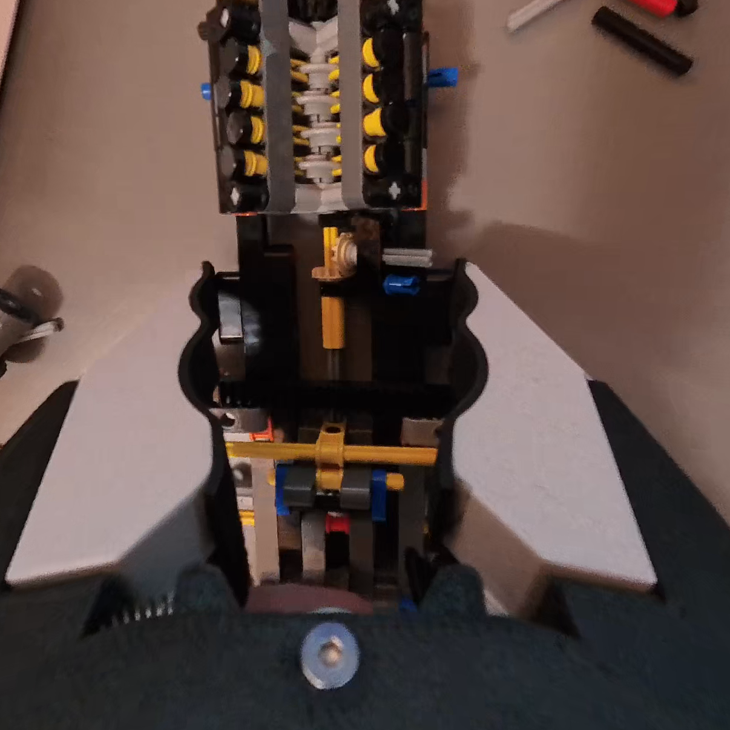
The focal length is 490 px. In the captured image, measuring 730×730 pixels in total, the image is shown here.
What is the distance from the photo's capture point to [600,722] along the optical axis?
5.0 cm

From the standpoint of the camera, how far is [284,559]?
0.165 metres

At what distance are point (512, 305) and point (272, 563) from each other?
0.114 m

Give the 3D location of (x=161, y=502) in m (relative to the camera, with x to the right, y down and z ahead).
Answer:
(-0.029, 0.019, 0.069)

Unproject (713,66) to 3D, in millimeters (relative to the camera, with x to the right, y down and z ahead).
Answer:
(103, -89, 143)

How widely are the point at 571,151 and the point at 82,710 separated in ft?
0.551

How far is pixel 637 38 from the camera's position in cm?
13.7

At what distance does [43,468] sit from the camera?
0.072 metres

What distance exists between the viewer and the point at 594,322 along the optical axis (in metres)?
0.161

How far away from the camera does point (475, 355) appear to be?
98mm

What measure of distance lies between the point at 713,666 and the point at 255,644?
4.8cm

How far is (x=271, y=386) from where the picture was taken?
140 mm

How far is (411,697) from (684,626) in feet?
0.110

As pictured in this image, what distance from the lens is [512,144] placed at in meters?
0.149

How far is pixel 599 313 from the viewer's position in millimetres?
160

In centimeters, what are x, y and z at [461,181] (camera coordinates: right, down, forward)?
(3.0, -6.0, 15.2)
